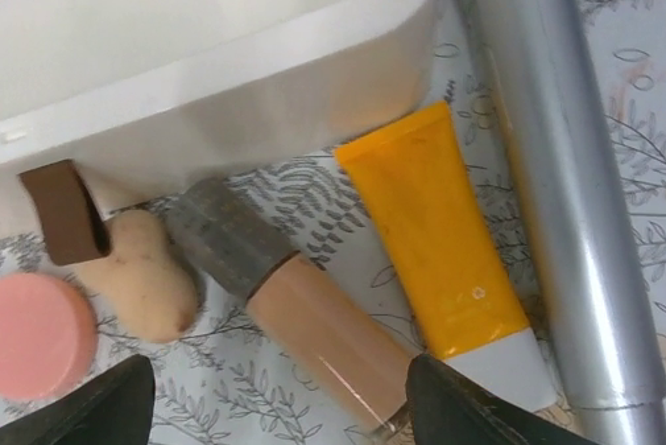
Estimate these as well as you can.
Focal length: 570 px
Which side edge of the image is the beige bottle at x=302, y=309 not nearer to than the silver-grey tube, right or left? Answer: Right
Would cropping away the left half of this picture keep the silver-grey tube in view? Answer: Yes
